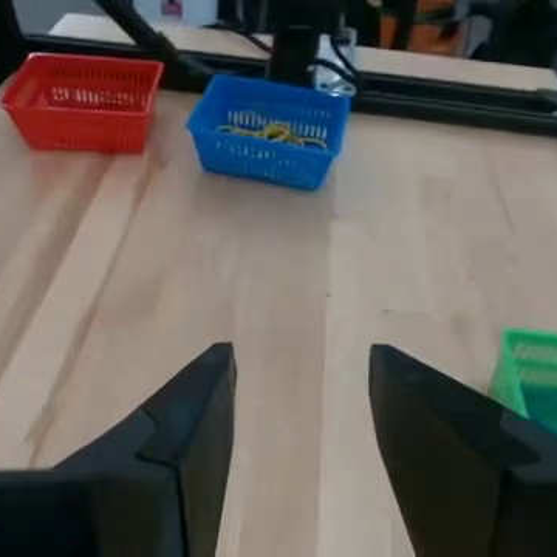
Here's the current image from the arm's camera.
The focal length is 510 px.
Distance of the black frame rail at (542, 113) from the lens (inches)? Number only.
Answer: 24.6
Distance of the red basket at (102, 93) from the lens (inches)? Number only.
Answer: 23.2
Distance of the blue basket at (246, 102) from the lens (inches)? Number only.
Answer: 22.4
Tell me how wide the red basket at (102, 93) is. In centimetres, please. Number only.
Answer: 16.1
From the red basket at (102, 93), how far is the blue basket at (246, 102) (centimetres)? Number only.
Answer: 17.2
